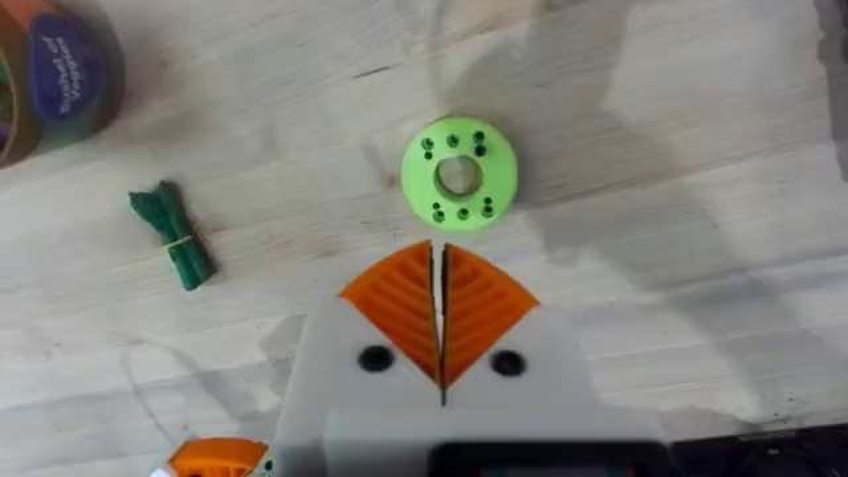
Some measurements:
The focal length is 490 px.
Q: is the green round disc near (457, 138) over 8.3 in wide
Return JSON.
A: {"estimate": false}
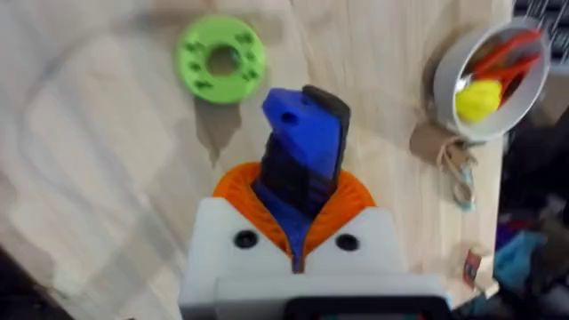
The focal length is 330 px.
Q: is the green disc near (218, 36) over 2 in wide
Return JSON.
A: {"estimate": true}
